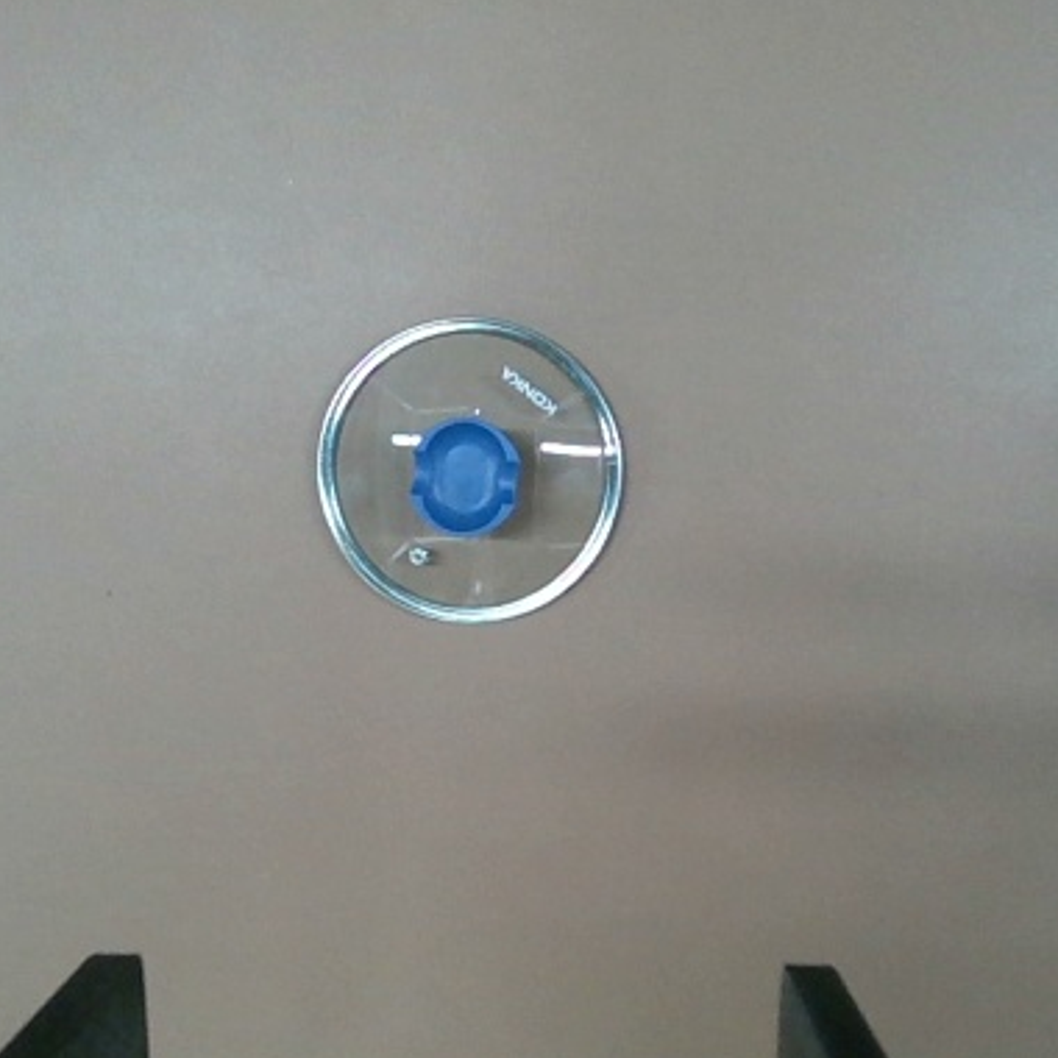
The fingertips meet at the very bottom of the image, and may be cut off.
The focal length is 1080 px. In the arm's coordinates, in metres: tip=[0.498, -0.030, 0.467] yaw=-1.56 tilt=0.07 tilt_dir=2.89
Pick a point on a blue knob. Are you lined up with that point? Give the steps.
Blue knob: pixel (463, 460)
Spot straight below the gripper: (529, 600)
Error right in the image ≈ -0.031 m
Error up in the image ≈ 0.082 m
Image right, in the arm's axes = (cos(yaw), sin(yaw)) = (cos(-1.56), sin(-1.56)) = (0.011, -1.000)
Image up, in the arm's axes = (-sin(yaw), cos(yaw)) = (1.000, 0.011)
Move = error right * image right + error up * image up = -0.031 * (0.011, -1.000) + 0.082 * (1.000, 0.011) = (0.082, 0.032) m
New position = tip + move = (0.498, -0.030) + (0.082, 0.032) = (0.580, 0.002) m
Length of the move = sqrt(0.082^2 + 0.032^2) = 0.088 m
Lined up (within 0.02 m)? 0.088 >= 0.02, so no
